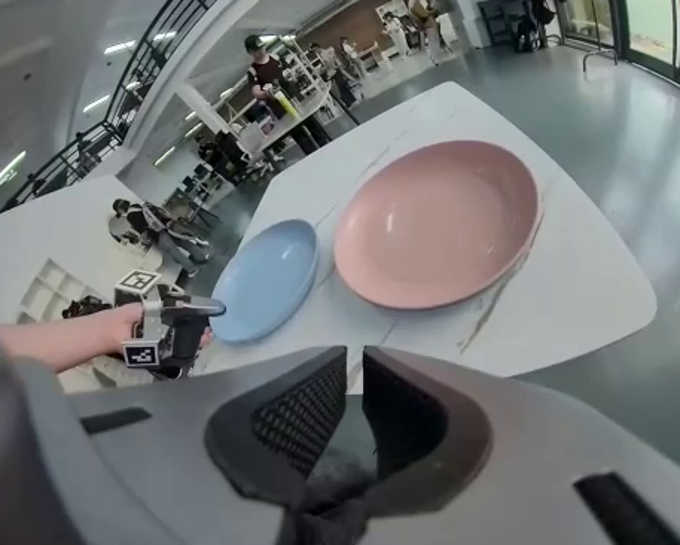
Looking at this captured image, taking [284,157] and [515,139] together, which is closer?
[515,139]

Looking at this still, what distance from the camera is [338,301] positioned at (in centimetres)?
31.3

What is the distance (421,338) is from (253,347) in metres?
0.277

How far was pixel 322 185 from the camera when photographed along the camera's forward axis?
53.4 cm

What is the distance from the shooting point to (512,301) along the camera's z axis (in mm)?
179

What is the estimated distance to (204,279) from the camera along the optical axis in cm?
287.8

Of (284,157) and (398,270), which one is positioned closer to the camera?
(398,270)

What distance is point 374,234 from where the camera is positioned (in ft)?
1.024

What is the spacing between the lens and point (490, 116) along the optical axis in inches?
11.99

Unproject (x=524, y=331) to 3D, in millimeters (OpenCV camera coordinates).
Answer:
(160, 57, 162)

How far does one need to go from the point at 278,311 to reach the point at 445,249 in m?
0.275

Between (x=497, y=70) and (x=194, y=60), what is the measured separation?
15.161ft

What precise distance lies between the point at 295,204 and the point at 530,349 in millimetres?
548

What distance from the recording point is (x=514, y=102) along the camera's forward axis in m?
1.260

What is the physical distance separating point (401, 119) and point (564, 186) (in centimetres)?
44.2

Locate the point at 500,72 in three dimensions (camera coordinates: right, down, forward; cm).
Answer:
(177.3, -218.0, 154.2)

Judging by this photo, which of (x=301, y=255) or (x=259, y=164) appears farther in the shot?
(x=259, y=164)

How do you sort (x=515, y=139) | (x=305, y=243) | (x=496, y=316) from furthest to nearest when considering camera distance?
(x=305, y=243) → (x=515, y=139) → (x=496, y=316)

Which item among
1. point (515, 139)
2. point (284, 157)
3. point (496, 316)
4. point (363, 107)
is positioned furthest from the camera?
point (284, 157)

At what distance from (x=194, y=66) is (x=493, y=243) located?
16.302 ft

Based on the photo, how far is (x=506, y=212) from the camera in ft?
0.678

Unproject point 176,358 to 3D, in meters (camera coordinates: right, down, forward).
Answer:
(-0.269, 0.147, 0.328)

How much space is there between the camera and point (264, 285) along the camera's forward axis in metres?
0.450
